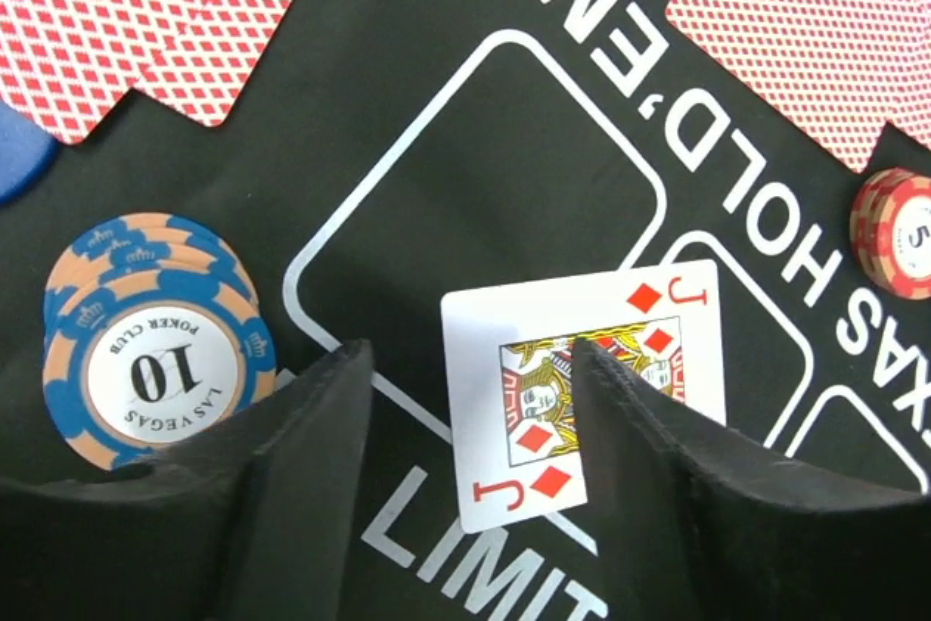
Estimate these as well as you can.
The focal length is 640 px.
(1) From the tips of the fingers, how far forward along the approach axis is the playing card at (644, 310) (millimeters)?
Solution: 35
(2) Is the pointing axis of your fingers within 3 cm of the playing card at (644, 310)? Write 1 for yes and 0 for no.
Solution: 0
